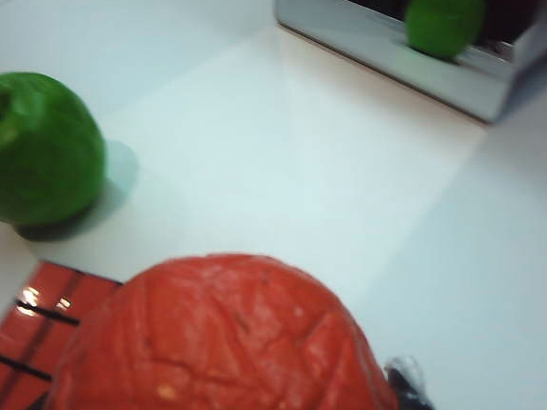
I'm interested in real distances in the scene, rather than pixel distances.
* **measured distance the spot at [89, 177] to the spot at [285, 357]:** 20.0 cm
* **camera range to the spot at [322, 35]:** 33.3 cm
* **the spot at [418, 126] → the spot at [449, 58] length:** 4.4 cm
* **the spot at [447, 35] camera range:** 25.8 cm
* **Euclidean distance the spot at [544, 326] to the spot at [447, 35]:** 17.0 cm
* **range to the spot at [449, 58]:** 26.6 cm
